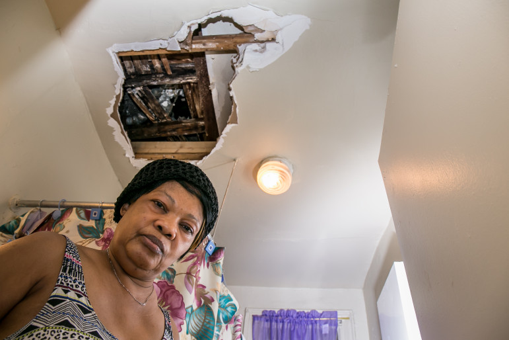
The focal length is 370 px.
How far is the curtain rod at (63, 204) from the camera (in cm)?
146.0
